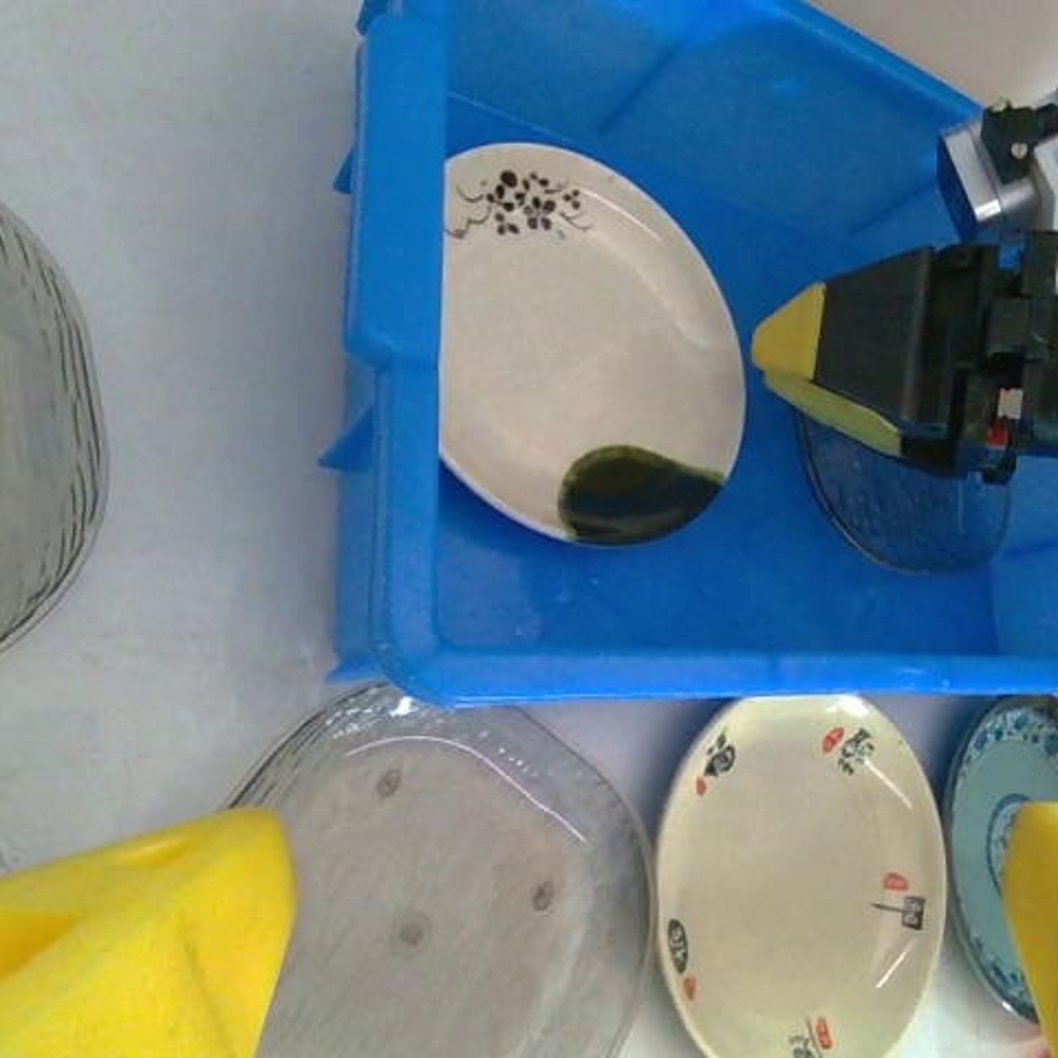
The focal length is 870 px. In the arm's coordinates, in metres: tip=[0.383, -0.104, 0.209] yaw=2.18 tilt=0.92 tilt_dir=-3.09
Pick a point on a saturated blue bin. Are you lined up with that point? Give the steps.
Saturated blue bin: pixel (768, 122)
Going straight down, the gripper lands at: (266, 817)
Gap right in the picture: about 0.149 m
Gap up in the picture: about 0.264 m
Picture right, in the arm's axes = (cos(yaw), sin(yaw)) = (cos(2.18), sin(2.18)) = (-0.572, 0.820)
Picture up, in the arm's axes = (-sin(yaw), cos(yaw)) = (-0.820, -0.572)
Move = gap right * picture right + gap up * picture up = 0.149 * (-0.572, 0.820) + 0.264 * (-0.820, -0.572) = (-0.302, -0.029) m
Target = tip + move = (0.383, -0.104) + (-0.302, -0.029) = (0.081, -0.133) m
Length of the move = sqrt((-0.302)^2 + (-0.029)^2) = 0.303 m
Lined up (within 0.02 m)? 0.303 >= 0.02, so no
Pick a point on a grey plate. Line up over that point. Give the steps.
Grey plate: pixel (472, 865)
Going straight down, the gripper lands at: (266, 817)
Gap right in the picture: about 0.065 m
Gap up in the picture: about -0.016 m
Picture right, in the arm's axes = (cos(yaw), sin(yaw)) = (cos(2.18), sin(2.18)) = (-0.572, 0.820)
Picture up, in the arm's axes = (-sin(yaw), cos(yaw)) = (-0.820, -0.572)
Move = gap right * picture right + gap up * picture up = 0.065 * (-0.572, 0.820) + (-0.016) * (-0.820, -0.572) = (-0.024, 0.062) m
Target = tip + move = (0.383, -0.104) + (-0.024, 0.062) = (0.359, -0.042) m
Length of the move = sqrt((-0.024)^2 + 0.062^2) = 0.066 m
Lined up before the move (within 0.02 m)? 0.066 >= 0.02, so no
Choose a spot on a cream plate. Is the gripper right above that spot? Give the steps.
Cream plate: pixel (801, 858)
Going straight down, the gripper lands at: (266, 817)
Gap right in the picture: about 0.204 m
Gap up in the picture: about -0.020 m
Picture right, in the arm's axes = (cos(yaw), sin(yaw)) = (cos(2.18), sin(2.18)) = (-0.572, 0.820)
Picture up, in the arm's axes = (-sin(yaw), cos(yaw)) = (-0.820, -0.572)
Move = gap right * picture right + gap up * picture up = 0.204 * (-0.572, 0.820) + (-0.020) * (-0.820, -0.572) = (-0.100, 0.179) m
Target = tip + move = (0.383, -0.104) + (-0.100, 0.179) = (0.283, 0.075) m
Length of the move = sqrt((-0.100)^2 + 0.179^2) = 0.205 m
Lined up (within 0.02 m)? 0.205 >= 0.02, so no
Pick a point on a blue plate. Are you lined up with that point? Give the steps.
Blue plate: pixel (1032, 750)
Going straight down, the gripper lands at: (266, 817)
Gap right in the picture: about 0.368 m
Gap up in the picture: about 0.024 m
Picture right, in the arm's axes = (cos(yaw), sin(yaw)) = (cos(2.18), sin(2.18)) = (-0.572, 0.820)
Picture up, in the arm's axes = (-sin(yaw), cos(yaw)) = (-0.820, -0.572)
Move = gap right * picture right + gap up * picture up = 0.368 * (-0.572, 0.820) + 0.024 * (-0.820, -0.572) = (-0.230, 0.288) m
Target = tip + move = (0.383, -0.104) + (-0.230, 0.288) = (0.153, 0.184) m
Length of the move = sqrt((-0.230)^2 + 0.288^2) = 0.369 m
Lined up (within 0.02 m)? 0.369 >= 0.02, so no
